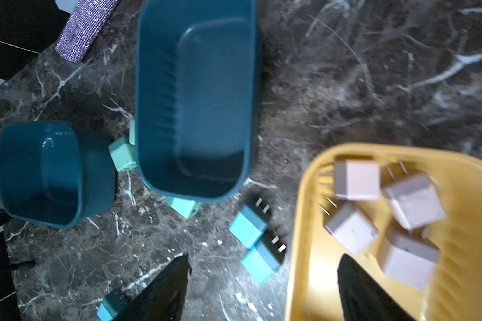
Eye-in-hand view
Check the distance from my fingertips to the beige plug at (409, 256). Give it in centimeters.
Approx. 18.4 cm

left or right of the jaws: the shiny yellow plastic tray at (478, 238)
Right

Find the depth of the shiny yellow plastic tray. Give it in centimeters.
Approx. 17.4 cm

